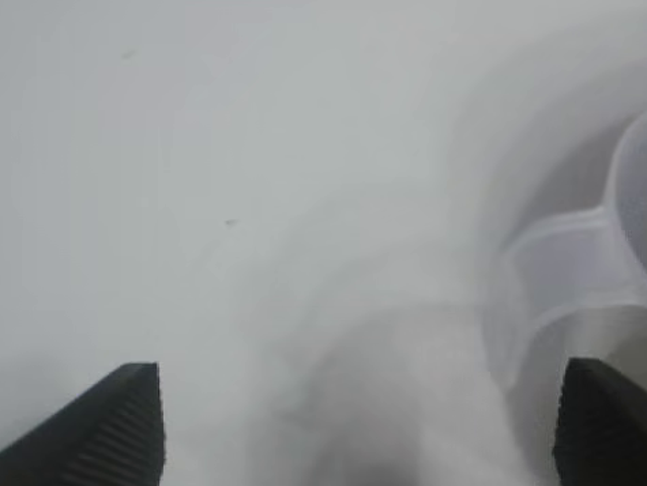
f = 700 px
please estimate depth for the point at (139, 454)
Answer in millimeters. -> It's roughly 112 mm from the lens.
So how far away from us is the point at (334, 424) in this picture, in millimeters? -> The point at (334, 424) sits about 170 mm away.
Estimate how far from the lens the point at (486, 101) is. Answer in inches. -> 10.0 in from the camera.
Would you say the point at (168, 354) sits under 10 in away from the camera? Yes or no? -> yes
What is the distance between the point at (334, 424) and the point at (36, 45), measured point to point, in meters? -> ~0.214 m
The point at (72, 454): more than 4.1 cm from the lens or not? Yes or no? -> yes
